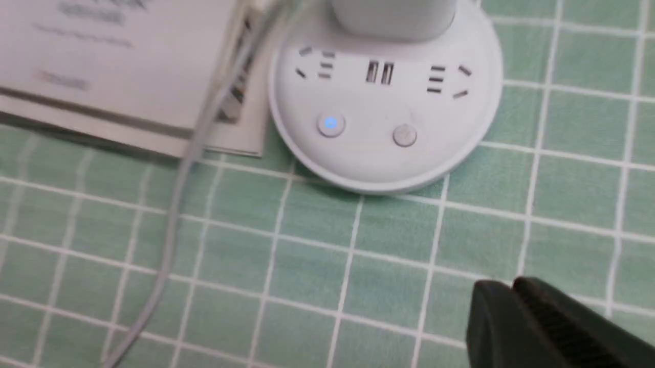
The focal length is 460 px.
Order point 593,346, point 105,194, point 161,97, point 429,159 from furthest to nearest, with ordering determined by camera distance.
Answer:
point 105,194 > point 161,97 > point 429,159 > point 593,346

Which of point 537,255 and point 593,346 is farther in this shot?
point 537,255

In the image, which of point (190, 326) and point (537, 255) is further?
point (190, 326)

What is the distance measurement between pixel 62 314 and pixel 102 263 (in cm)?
4.2

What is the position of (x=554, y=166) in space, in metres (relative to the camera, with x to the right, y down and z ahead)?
(0.127, -0.015, 0.273)

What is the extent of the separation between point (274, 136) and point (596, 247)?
0.20 m

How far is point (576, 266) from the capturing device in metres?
0.26

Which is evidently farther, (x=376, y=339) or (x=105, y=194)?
(x=105, y=194)

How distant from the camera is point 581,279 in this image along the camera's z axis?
26.2cm

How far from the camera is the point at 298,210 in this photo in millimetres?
289

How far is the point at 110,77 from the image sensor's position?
0.28 meters

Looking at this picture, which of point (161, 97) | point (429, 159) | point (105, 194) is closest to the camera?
point (429, 159)

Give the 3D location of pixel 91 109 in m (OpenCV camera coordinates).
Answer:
(-0.149, -0.051, 0.283)

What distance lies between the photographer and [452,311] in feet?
0.88

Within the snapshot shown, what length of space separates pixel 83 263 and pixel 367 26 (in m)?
0.24

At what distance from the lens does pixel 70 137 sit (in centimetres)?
32.0

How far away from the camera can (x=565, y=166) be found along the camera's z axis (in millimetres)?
272

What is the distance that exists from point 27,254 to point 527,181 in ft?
1.07

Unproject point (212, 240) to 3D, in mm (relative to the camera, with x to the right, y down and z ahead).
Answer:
(-79, 31, 295)

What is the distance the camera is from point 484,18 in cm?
26.3

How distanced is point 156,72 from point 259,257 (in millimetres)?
127

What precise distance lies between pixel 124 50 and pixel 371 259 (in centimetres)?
19.7

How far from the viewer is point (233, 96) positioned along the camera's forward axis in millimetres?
302
